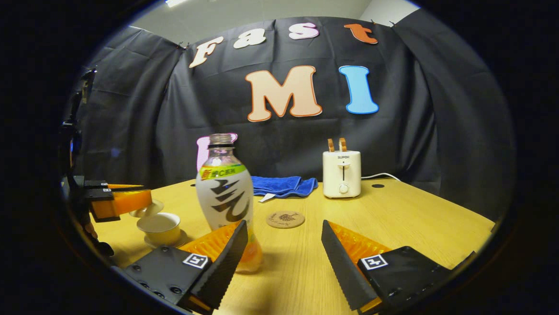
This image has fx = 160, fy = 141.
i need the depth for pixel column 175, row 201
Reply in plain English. The image puts pixel column 175, row 201 at a depth of 0.443 meters.
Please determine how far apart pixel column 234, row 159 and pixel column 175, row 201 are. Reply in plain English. A straight line from pixel column 234, row 159 to pixel column 175, row 201 would be 0.481 meters long.
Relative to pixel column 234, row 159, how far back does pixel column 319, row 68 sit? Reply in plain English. From the camera, pixel column 319, row 68 is more distant than pixel column 234, row 159 by 0.373 meters.
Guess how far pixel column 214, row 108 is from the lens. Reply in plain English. From the lens, pixel column 214, row 108 is about 0.690 meters away.
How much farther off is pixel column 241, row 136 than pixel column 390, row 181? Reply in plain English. The front-to-back separation from pixel column 390, row 181 back to pixel column 241, row 136 is 0.195 meters.
